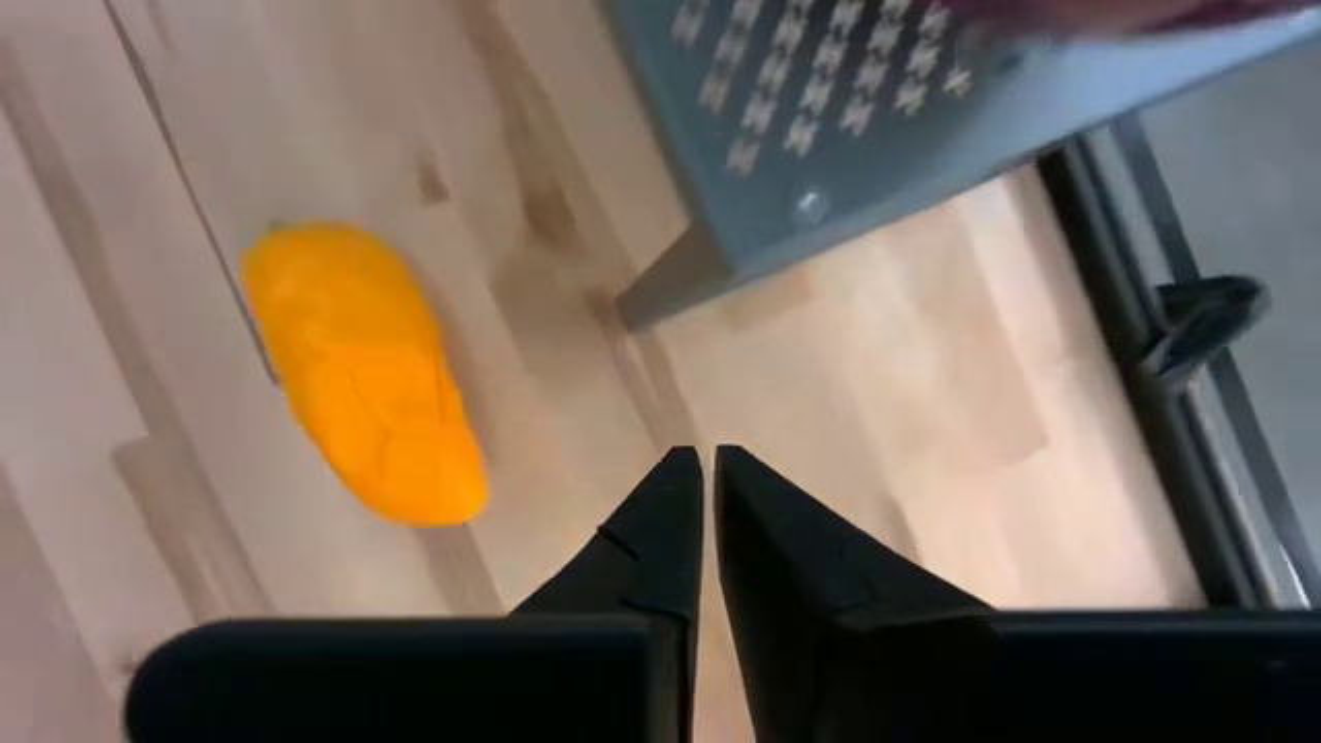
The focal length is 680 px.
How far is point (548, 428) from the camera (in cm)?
27.2
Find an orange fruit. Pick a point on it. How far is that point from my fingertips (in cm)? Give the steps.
Where the fingertips would meet: at (723, 482), depth ~ 10.9 cm
Orange fruit: at (351, 329), depth ~ 21.3 cm
Forward = object depth - fingertip depth = 21.3 - 10.9 = 10.4 cm
Right of the fingertips ~ -10.7 cm
Down from the fingertips ~ -3.1 cm
Total distance = sqrt(forward**2 + right**2 + down**2) = sqrt(10.4**2 + (-10.7)**2 + (-3.1)**2) = 15.2 cm
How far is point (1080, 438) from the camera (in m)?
0.33
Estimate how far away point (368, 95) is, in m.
0.26
